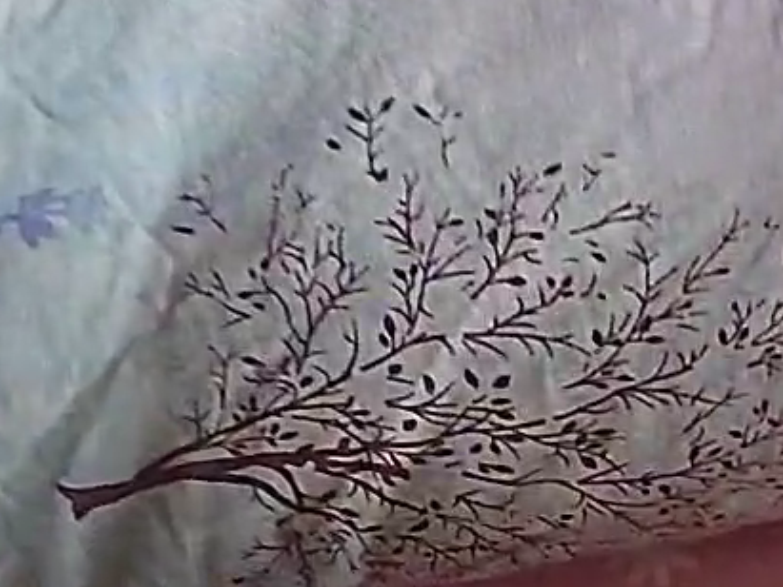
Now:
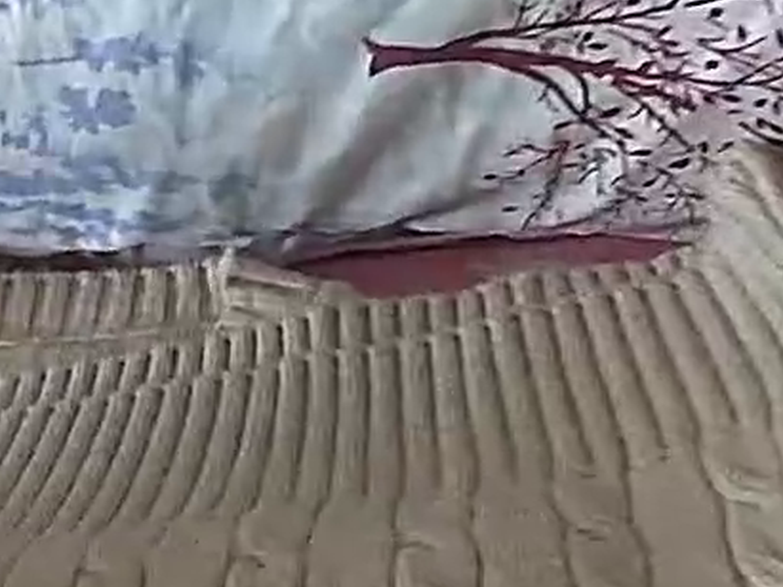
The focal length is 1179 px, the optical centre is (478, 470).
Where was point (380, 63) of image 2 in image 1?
[82, 507]
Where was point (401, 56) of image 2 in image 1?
[98, 495]
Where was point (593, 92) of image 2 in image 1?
[300, 482]
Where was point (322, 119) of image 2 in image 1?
[52, 568]
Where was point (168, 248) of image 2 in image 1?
out of view
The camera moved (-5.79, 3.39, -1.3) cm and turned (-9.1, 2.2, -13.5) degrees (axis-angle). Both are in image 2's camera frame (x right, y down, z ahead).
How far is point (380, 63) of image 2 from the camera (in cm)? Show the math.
Same point in image 1: (82, 507)
Lens distortion: too large to triangulate
Estimated depth: about 21.5 cm
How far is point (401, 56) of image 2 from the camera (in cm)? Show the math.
Same point in image 1: (98, 495)
Lens distortion: too large to triangulate
Estimated depth: about 21.3 cm
